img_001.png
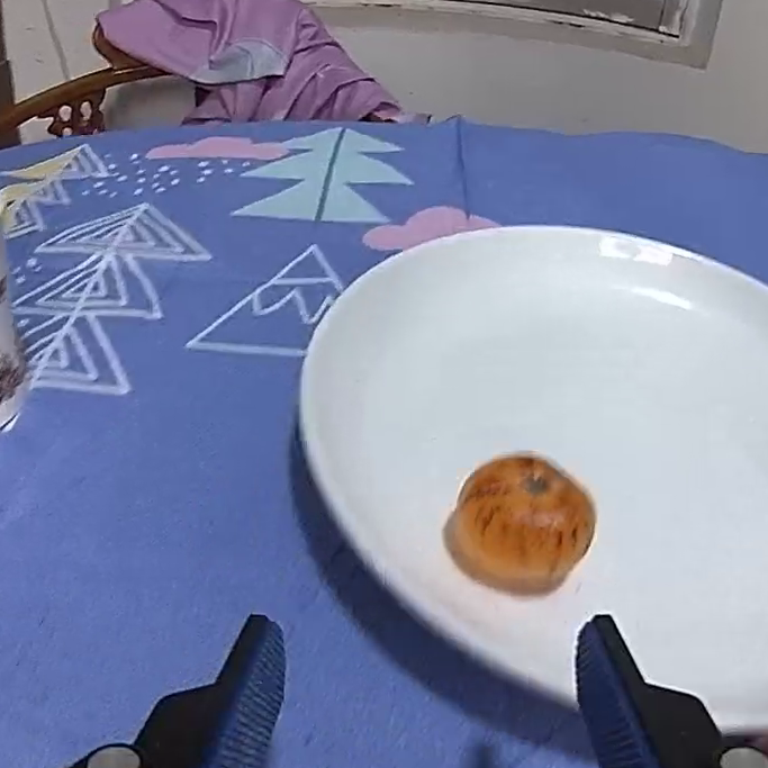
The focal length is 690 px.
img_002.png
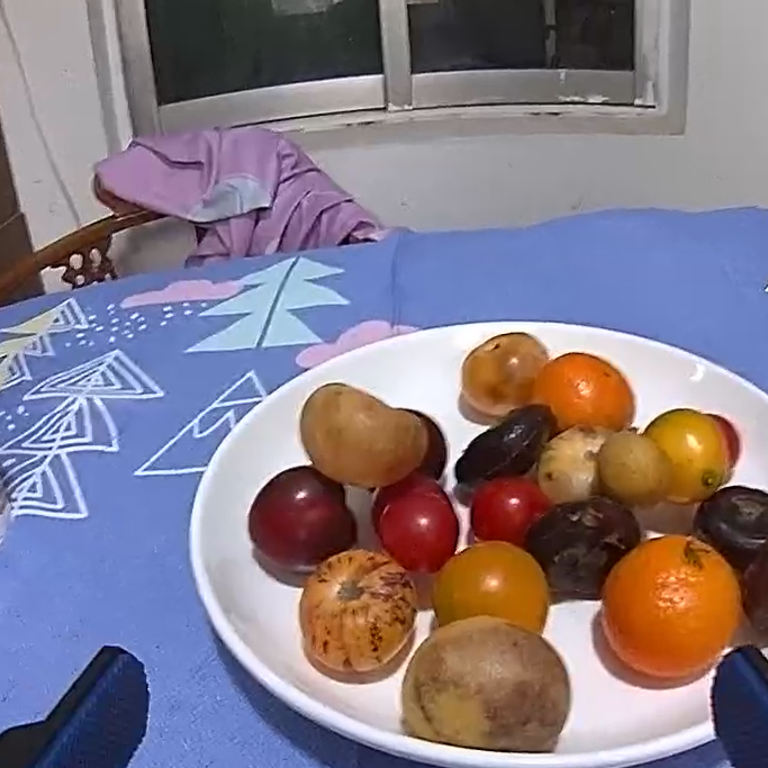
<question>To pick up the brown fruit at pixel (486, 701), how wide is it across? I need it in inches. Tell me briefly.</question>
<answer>Approximately 1.7in.</answer>
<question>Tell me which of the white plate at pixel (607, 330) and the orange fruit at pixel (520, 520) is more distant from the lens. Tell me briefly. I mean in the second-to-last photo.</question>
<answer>The white plate.</answer>
